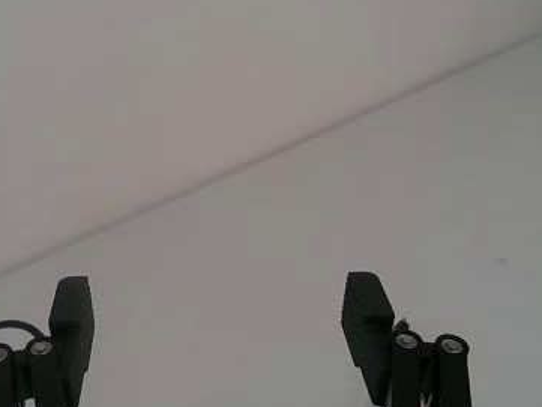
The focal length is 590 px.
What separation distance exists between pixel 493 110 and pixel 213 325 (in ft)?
1.248

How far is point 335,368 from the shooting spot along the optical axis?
33.3 centimetres

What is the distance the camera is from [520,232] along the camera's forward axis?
417 millimetres

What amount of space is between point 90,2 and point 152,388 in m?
0.290

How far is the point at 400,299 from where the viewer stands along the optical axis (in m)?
0.377

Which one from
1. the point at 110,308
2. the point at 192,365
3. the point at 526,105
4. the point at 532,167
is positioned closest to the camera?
the point at 192,365

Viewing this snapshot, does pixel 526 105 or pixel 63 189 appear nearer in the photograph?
pixel 63 189

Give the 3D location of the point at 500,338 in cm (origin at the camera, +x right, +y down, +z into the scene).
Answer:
(12.3, 7.3, 33.2)

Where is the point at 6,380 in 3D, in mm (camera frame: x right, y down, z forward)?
(-63, 43, 133)

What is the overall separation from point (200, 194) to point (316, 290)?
193mm

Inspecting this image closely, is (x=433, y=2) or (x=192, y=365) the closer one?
(x=192, y=365)

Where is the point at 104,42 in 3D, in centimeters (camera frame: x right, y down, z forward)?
(-13.2, -12.7, 46.0)

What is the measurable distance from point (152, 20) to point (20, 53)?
0.112m

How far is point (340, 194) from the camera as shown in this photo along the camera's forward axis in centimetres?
51.8

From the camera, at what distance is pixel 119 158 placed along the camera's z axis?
0.500m

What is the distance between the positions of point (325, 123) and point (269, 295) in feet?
0.917

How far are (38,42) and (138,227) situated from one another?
174mm

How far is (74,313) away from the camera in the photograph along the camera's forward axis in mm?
154

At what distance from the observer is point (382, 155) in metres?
0.570

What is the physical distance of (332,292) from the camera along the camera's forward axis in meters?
0.397

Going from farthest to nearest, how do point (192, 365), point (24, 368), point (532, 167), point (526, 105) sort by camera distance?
point (526, 105) > point (532, 167) > point (192, 365) > point (24, 368)

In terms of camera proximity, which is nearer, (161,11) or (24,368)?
(24,368)

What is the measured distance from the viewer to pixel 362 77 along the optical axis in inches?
25.47
